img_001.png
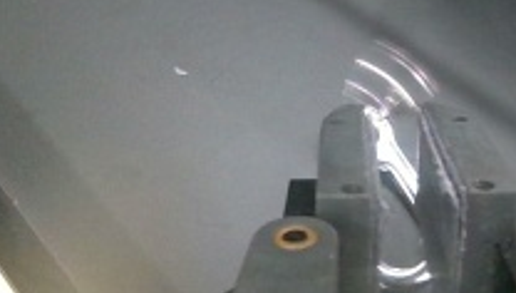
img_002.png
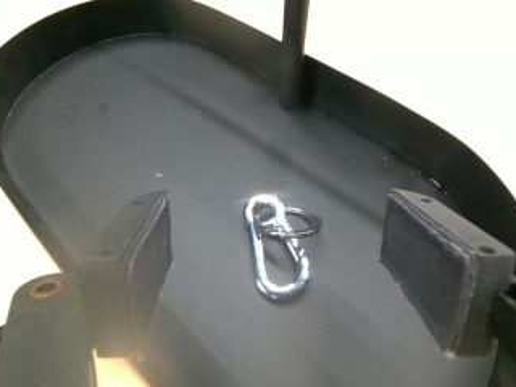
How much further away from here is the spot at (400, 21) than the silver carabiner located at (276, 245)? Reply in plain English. About 10.4 cm further away.
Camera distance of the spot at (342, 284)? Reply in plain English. Looks like 14.9 cm.
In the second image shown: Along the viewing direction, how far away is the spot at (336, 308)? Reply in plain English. Roughly 14.4 cm from the viewpoint.
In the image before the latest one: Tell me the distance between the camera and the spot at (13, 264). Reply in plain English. It's roughly 13.7 cm from the lens.
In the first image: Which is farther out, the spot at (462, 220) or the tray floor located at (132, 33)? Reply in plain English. The tray floor located at (132, 33), by depth.
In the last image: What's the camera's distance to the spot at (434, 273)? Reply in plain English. The camera is 8.1 cm from the spot at (434, 273).
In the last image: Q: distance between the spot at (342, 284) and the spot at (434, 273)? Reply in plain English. I get 7.2 cm.
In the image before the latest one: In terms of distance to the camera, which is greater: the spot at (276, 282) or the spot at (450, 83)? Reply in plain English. Farther: the spot at (450, 83)
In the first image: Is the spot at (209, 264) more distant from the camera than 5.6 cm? yes
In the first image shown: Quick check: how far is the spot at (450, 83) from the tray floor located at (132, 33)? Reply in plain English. Looks like 9.9 cm.
